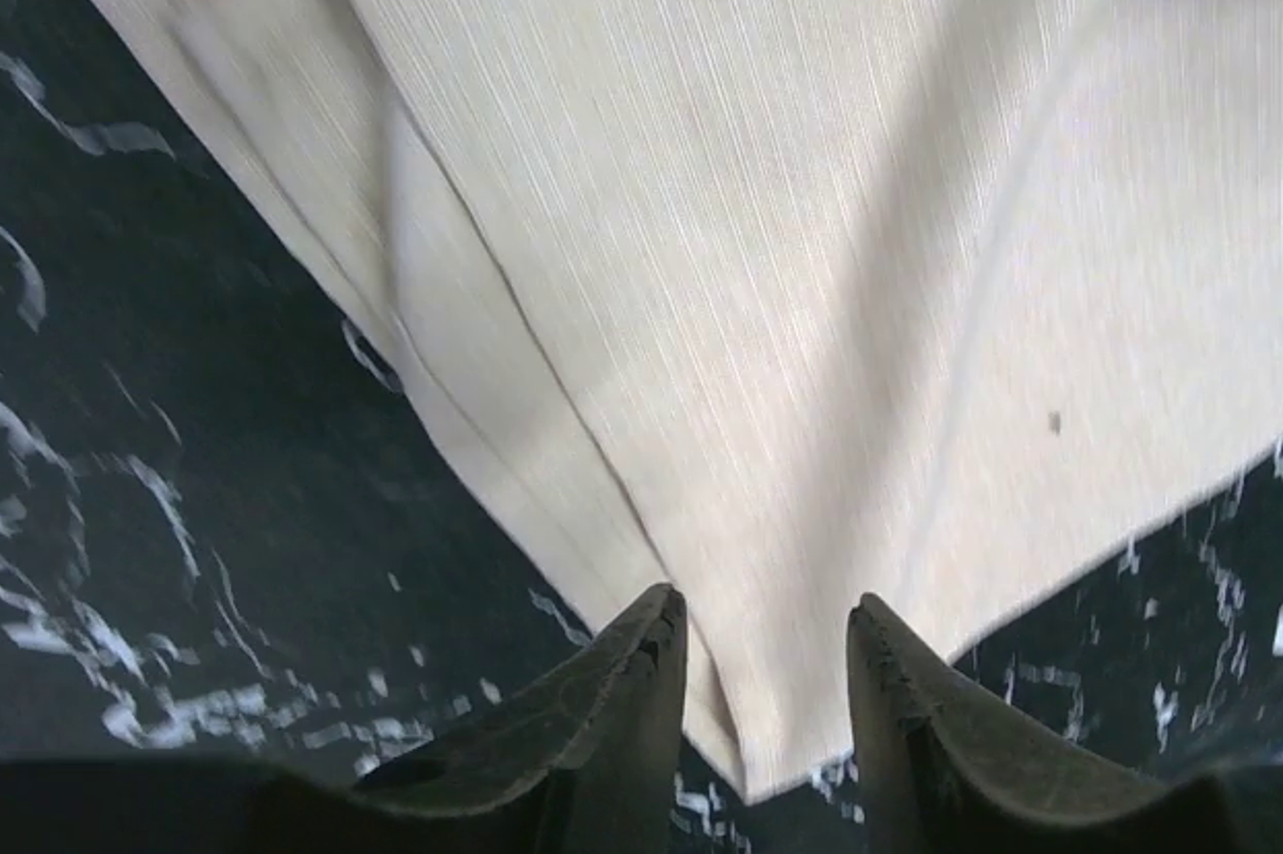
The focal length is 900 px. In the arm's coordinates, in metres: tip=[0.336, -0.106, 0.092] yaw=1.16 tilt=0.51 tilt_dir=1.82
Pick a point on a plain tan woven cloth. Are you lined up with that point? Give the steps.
Plain tan woven cloth: at (848, 279)
Spot straight below the gripper: (636, 412)
Offset right in the image: about 0.053 m
Offset up in the image: about 0.024 m
Image right, in the arm's axes = (cos(yaw), sin(yaw)) = (cos(1.16), sin(1.16)) = (0.399, 0.917)
Image up, in the arm's axes = (-sin(yaw), cos(yaw)) = (-0.917, 0.399)
Move = offset right * image right + offset up * image up = 0.053 * (0.399, 0.917) + 0.024 * (-0.917, 0.399) = (-0.001, 0.058) m
Target = tip + move = (0.336, -0.106) + (-0.001, 0.058) = (0.335, -0.048) m
Distance to move = sqrt((-0.001)^2 + 0.058^2) = 0.058 m
Lined up (within 0.02 m)? 0.058 >= 0.02, so no
